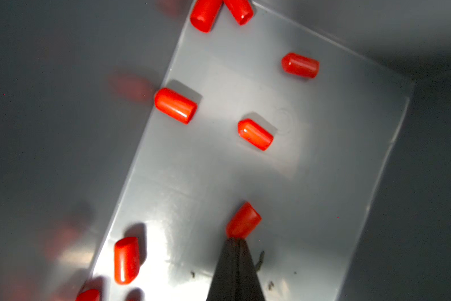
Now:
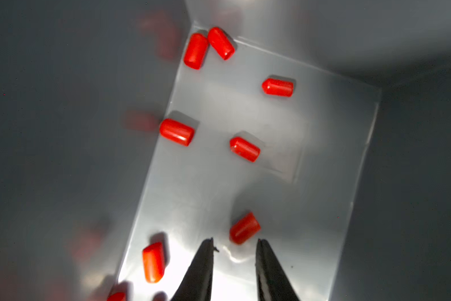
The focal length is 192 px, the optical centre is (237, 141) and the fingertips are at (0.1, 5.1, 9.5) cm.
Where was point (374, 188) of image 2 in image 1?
[399, 193]
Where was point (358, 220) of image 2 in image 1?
[375, 227]
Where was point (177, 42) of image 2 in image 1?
out of view
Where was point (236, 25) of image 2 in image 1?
out of view
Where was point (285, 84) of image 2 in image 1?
[309, 63]
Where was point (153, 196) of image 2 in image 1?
[140, 179]
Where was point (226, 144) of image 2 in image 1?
[233, 126]
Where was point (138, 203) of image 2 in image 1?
[122, 188]
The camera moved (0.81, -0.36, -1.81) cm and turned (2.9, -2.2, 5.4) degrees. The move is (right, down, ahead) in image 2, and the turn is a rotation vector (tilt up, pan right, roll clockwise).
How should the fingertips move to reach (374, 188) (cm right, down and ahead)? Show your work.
In image 1: (399, 193)
Lens distortion: small
Without the rotation = (399, 193) rotated by (-2.9, 2.2, -5.4) degrees = (419, 189)
Disparity in x = 419 - 374 = 45 px
Pixels from centre = 419 - 237 = 182 px
Depth = (focal length × move right - pixels from centre × move ahead) / disparity = (192 × 0.81 - 182 × (-1.81)) / 45 = (155.52 - (-329.42)) / 45 = 484.94 / 45 = 10.8 cm
Right of the camera = (x - centre x) × depth / focal length = (374 - 237) × 10.8 / 192 = 7.7 cm
Down from the camera = (y - centre y) × depth / focal length = (188 - 141) × 10.8 / 192 = 2.6 cm
Offset = (right, down, depth) - fingertips = (7.7, 2.6, 10.8) - (0.1, 5.1, 9.5) = (7.6, -2.5, 1.3) cm
Would the fingertips close on that exact spot? no
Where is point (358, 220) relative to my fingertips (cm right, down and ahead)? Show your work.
In image 1: (375, 227)
Lens distortion: small
Without the rotation = (375, 227) rotated by (-2.9, 2.2, -5.4) degrees = (398, 227)
Disparity in x = 398 - 358 = 40 px
Pixels from centre = 398 - 237 = 161 px
Depth = (focal length × move right - pixels from centre × move ahead) / disparity = (192 × 0.81 - 161 × (-1.81)) / 40 = (155.52 - (-291.41)) / 40 = 446.93 / 40 = 11.2 cm
Right of the camera ≈ 7.1 cm
Down from the camera ≈ 4.3 cm
Offset = (right, down, depth) - fingertips = (7.1, 4.3, 11.2) - (0.1, 5.1, 9.5) = (7.0, -0.8, 1.7) cm
Would the fingertips close on that exact spot? no
